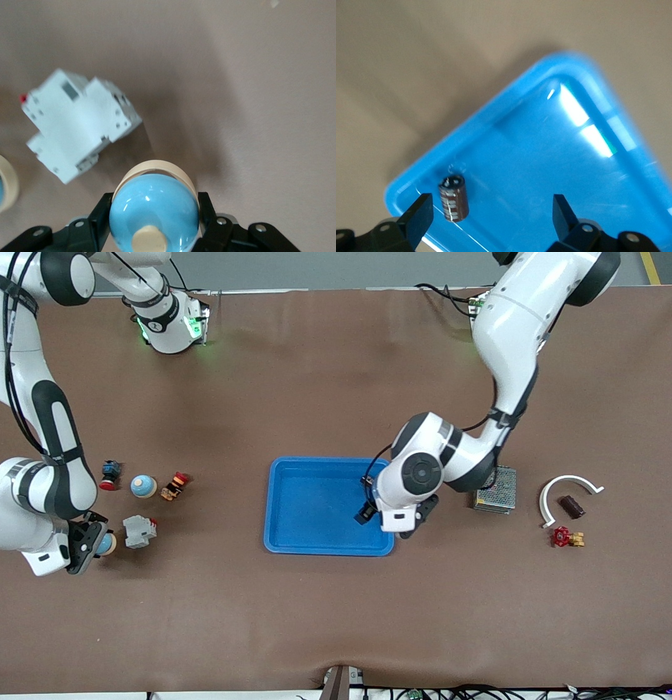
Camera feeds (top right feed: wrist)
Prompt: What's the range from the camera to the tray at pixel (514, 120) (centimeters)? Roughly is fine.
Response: 21 cm

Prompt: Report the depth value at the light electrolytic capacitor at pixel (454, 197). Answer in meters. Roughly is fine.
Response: 0.21 m

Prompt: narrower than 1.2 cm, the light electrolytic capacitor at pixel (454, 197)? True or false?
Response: false

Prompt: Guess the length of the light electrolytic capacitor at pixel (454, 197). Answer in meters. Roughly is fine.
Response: 0.05 m

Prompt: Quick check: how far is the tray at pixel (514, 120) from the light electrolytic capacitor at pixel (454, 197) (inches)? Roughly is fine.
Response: 4 in

